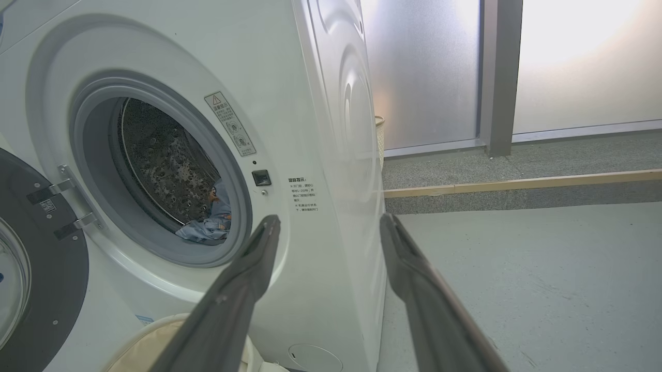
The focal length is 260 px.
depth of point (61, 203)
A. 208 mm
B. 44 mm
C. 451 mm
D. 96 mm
C
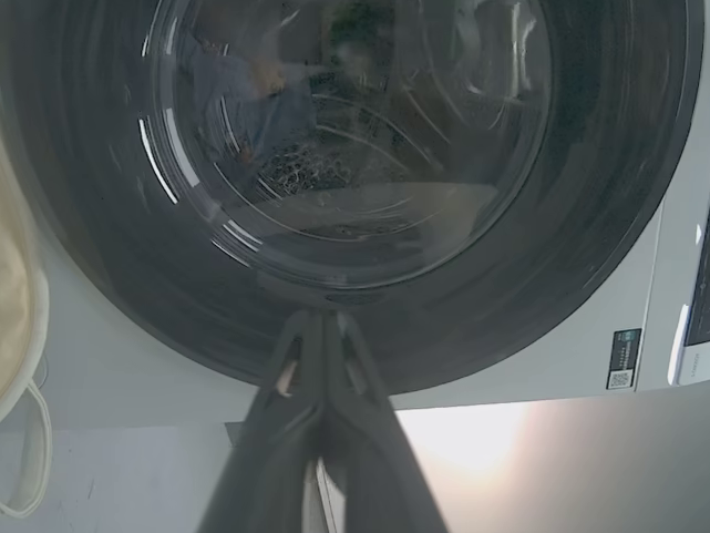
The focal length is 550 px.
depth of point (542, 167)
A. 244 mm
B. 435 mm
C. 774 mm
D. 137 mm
B
